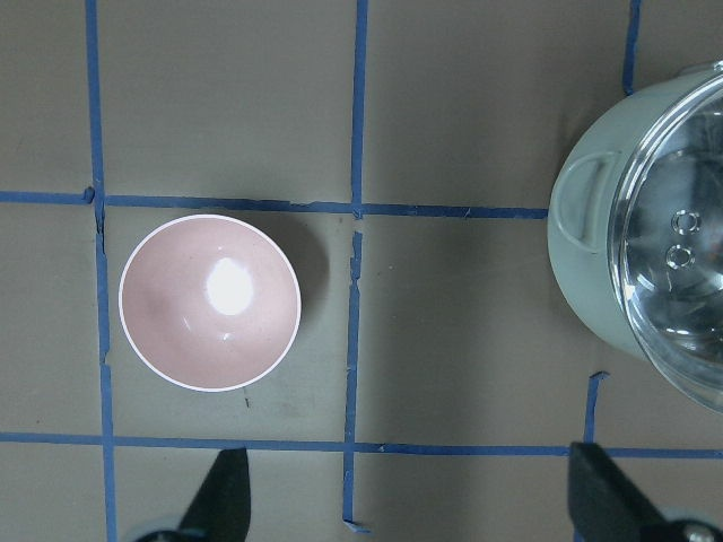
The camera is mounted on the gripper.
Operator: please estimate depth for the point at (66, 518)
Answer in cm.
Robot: 52.8cm
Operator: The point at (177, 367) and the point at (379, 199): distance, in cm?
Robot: 23.4cm
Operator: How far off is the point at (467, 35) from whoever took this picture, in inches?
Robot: 18.2in
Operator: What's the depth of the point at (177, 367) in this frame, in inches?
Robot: 18.1in
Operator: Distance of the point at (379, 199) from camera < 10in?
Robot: No
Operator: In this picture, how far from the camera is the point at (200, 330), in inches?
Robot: 19.3in
